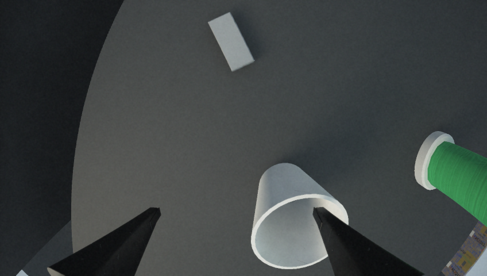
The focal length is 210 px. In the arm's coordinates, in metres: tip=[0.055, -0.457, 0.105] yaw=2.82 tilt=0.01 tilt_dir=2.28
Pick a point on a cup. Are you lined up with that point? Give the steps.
Cup: pixel (291, 221)
Where the gripper would land: (238, 162)
Offset right in the picture ≈ 0.057 m
Offset up in the picture ≈ -0.058 m
Picture right, in the arm's axes = (cos(yaw), sin(yaw)) = (cos(2.82), sin(2.82)) = (-0.949, 0.316)
Picture up, in the arm's axes = (-sin(yaw), cos(yaw)) = (-0.316, -0.949)
Move = offset right × picture right + offset up × picture up = 0.057 × (-0.949, 0.316) + (-0.058) × (-0.316, -0.949) = (-0.036, 0.073) m
Goal = tip + move = (0.055, -0.457) + (-0.036, 0.073) = (0.019, -0.384) m
Length of the move = √((-0.036)² + 0.073²) = 0.081 m
Lined up (within 0.02 m)? 0.081 ≥ 0.02, so no
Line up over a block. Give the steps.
Block: pixel (231, 41)
Where the gripper would land: (238, 162)
Offset right in the picture ≈ -0.004 m
Offset up in the picture ≈ 0.125 m
Picture right, in the arm's axes = (cos(yaw), sin(yaw)) = (cos(2.82), sin(2.82)) = (-0.949, 0.316)
Picture up, in the arm's axes = (-sin(yaw), cos(yaw)) = (-0.316, -0.949)
Move = offset right × picture right + offset up × picture up = -0.004 × (-0.949, 0.316) + 0.125 × (-0.316, -0.949) = (-0.036, -0.120) m
Goal = tip + move = (0.055, -0.457) + (-0.036, -0.120) = (0.019, -0.577) m
Length of the move = √((-0.036)² + (-0.120)²) = 0.125 m
Lined up already (within 0.02 m)? 0.125 ≥ 0.02, so no
